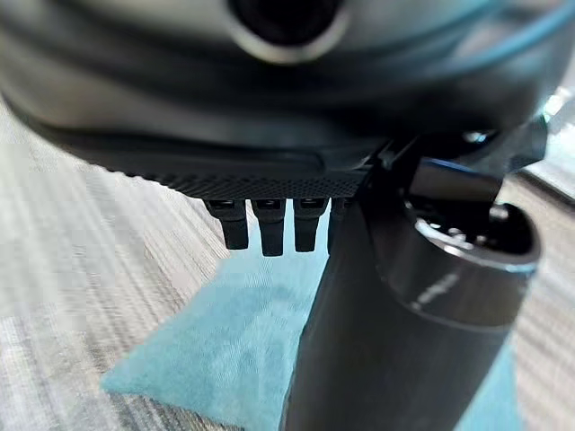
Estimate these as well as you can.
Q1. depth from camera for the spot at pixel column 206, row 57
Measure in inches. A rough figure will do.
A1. 2

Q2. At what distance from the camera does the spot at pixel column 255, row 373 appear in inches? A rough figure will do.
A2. 14

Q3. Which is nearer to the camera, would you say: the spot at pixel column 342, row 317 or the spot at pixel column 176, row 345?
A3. spot at pixel column 342, row 317

